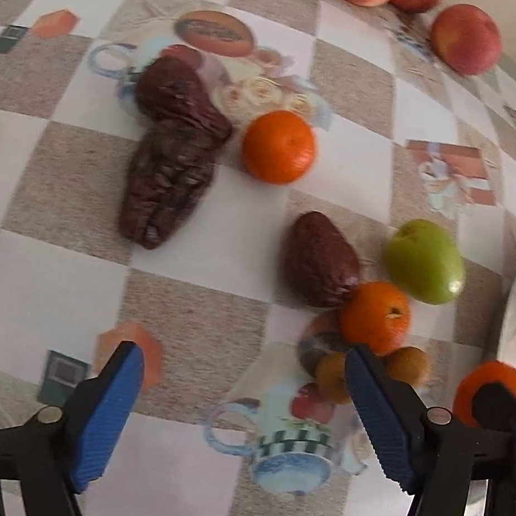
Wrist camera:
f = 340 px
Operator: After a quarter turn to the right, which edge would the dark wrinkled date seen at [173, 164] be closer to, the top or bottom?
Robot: top
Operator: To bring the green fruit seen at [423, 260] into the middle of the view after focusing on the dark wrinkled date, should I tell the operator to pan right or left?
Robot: right
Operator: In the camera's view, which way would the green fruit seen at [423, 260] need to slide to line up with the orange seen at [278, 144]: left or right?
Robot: left
